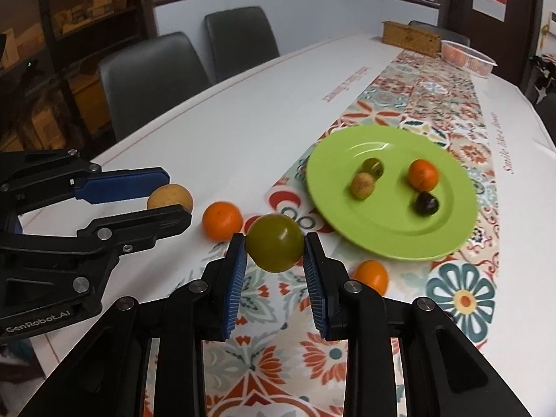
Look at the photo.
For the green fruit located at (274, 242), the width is 1.0 inches.
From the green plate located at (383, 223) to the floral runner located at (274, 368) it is 6.8 inches.
